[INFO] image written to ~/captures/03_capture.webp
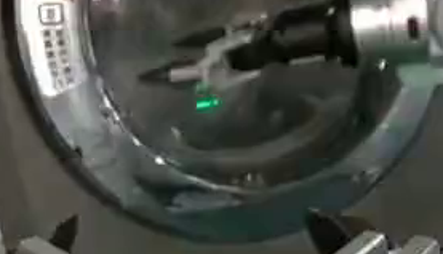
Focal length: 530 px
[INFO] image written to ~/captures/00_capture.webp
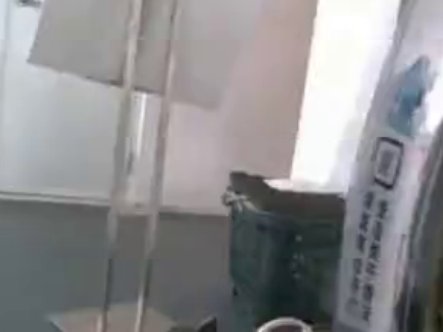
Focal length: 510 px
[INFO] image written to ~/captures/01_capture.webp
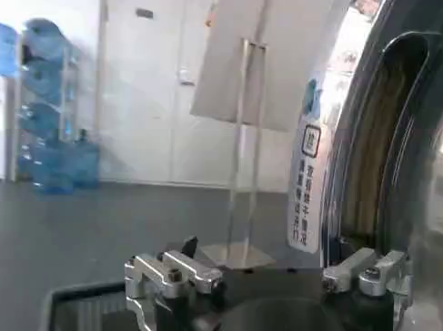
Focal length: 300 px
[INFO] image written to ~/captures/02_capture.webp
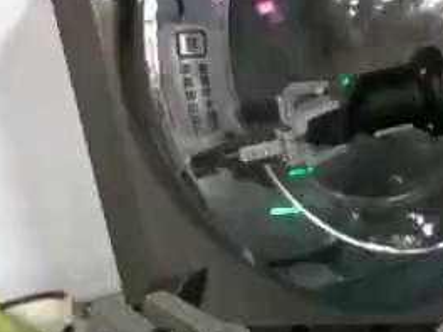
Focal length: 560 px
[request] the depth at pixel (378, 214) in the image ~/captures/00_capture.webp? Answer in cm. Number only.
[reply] 22.5
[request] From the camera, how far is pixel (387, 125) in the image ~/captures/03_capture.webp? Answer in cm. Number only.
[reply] 69.5
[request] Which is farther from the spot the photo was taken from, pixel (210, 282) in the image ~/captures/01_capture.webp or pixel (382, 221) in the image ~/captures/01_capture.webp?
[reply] pixel (382, 221) in the image ~/captures/01_capture.webp
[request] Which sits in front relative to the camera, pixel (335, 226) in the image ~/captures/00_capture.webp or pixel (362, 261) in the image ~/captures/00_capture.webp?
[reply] pixel (362, 261) in the image ~/captures/00_capture.webp
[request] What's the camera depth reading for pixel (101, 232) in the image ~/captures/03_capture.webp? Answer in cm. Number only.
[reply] 61.8
